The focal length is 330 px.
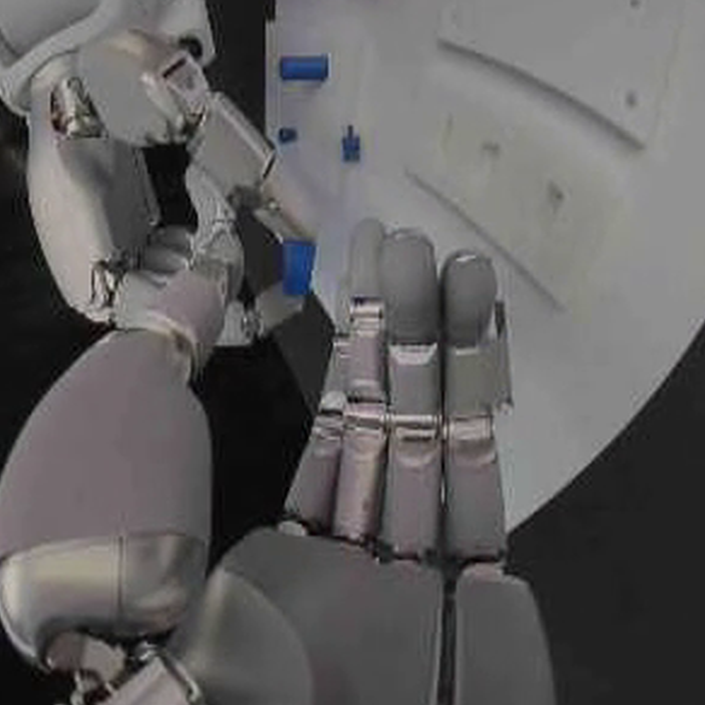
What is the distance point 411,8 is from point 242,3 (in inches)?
11.59

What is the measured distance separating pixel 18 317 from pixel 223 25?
99.0 cm

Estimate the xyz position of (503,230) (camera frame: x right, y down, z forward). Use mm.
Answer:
(77, -47, 152)

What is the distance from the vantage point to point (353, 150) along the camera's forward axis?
22.1 cm

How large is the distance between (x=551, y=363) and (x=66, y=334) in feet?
3.47

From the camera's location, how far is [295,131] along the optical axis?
0.27 metres

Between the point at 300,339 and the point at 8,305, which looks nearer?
the point at 300,339

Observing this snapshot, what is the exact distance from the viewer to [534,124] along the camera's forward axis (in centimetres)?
12.3

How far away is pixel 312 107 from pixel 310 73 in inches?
1.73

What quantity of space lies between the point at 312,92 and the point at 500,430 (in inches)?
9.67

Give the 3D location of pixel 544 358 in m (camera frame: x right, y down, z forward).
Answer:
(0.101, 0.003, 0.157)

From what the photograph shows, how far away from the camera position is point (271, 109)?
0.29m

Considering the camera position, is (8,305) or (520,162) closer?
(520,162)

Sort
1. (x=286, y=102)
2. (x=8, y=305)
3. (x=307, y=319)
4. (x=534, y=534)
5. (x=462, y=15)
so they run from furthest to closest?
1. (x=8, y=305)
2. (x=307, y=319)
3. (x=286, y=102)
4. (x=534, y=534)
5. (x=462, y=15)

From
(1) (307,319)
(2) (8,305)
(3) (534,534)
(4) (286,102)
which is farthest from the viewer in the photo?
(2) (8,305)

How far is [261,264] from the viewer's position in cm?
49.4

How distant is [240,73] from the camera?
36.6 cm

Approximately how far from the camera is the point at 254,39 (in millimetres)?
304

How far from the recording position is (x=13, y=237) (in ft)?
2.56

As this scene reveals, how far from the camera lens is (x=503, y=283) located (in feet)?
0.55

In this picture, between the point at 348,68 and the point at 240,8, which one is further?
the point at 240,8

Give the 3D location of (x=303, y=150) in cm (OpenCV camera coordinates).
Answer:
(-4.1, -15.1, 27.6)

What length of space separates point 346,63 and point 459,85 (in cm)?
9.9
